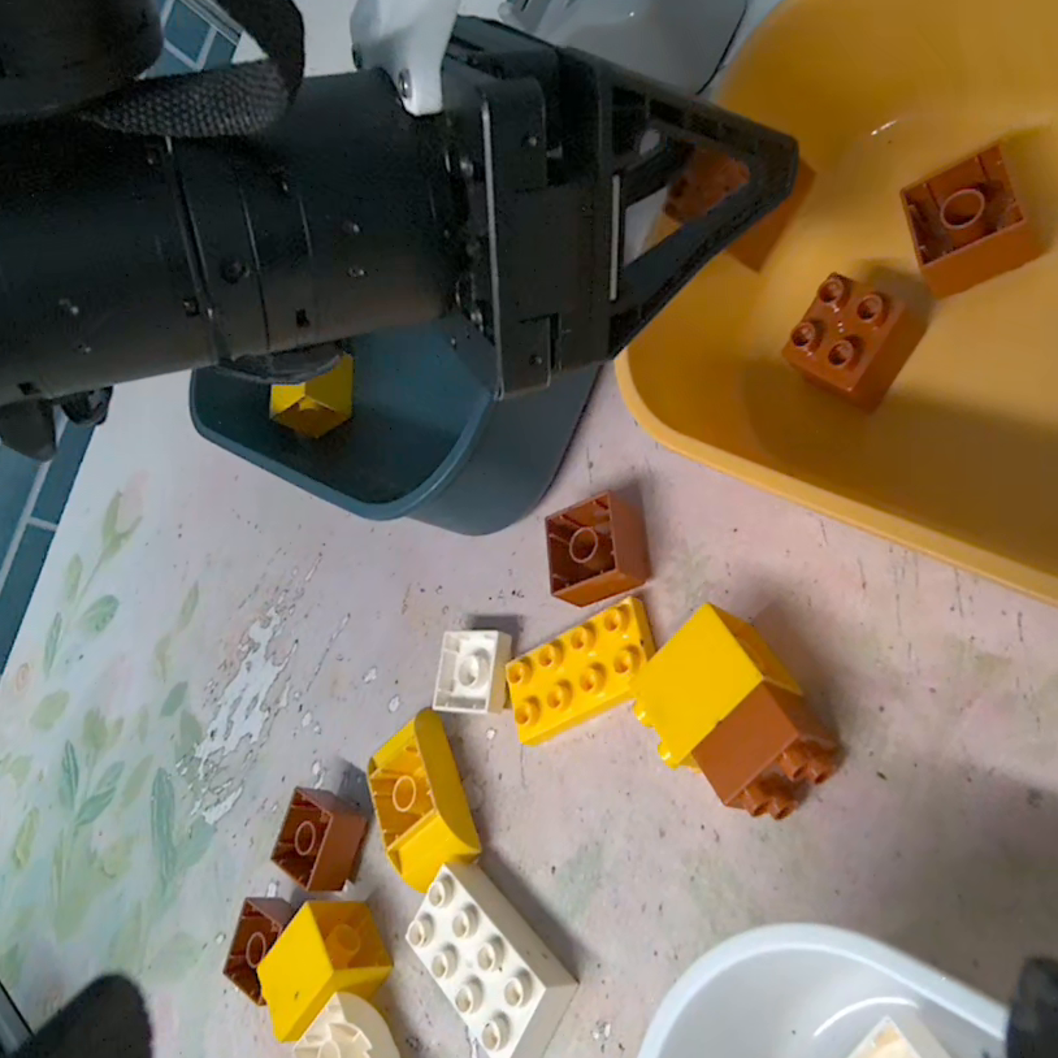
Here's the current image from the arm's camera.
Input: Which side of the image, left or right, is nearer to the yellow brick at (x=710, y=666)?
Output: right
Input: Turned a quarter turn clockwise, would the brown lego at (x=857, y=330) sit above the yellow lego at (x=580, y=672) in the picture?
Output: no
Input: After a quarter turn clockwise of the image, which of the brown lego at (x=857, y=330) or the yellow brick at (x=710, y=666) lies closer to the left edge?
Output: the yellow brick
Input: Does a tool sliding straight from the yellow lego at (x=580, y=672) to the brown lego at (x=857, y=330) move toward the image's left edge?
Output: no
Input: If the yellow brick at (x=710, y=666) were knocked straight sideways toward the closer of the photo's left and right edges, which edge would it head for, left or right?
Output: right
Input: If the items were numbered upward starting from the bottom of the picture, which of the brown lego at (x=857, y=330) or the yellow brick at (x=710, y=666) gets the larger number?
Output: the brown lego
